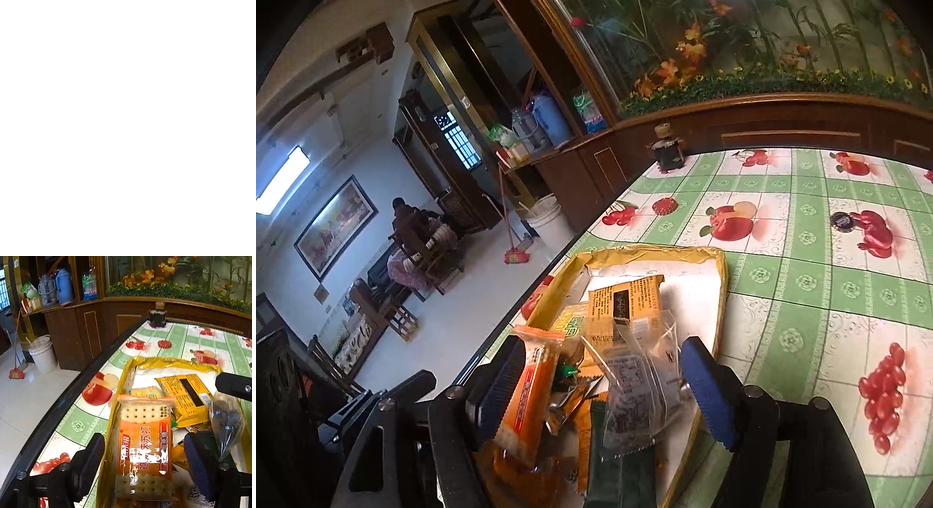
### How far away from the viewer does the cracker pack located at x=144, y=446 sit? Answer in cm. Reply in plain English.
The camera sees the cracker pack located at x=144, y=446 at a depth of 14.6 cm.

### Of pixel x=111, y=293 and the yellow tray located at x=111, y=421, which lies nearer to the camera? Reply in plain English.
For pixel x=111, y=293 versus the yellow tray located at x=111, y=421, closer to the camera is the yellow tray located at x=111, y=421.

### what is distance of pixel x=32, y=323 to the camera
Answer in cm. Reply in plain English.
Pixel x=32, y=323 sits 159.6 cm from the camera.

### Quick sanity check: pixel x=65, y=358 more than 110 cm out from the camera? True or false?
True.

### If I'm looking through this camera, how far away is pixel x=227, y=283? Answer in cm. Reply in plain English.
Measured from the camera, pixel x=227, y=283 is 85.8 cm away.

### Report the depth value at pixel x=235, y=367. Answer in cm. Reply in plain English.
The distance from the camera to pixel x=235, y=367 is 33.4 cm.

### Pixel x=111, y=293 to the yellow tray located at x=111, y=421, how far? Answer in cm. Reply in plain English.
Measured point to point, pixel x=111, y=293 and the yellow tray located at x=111, y=421 are 133.8 cm apart.

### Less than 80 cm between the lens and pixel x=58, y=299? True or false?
False.

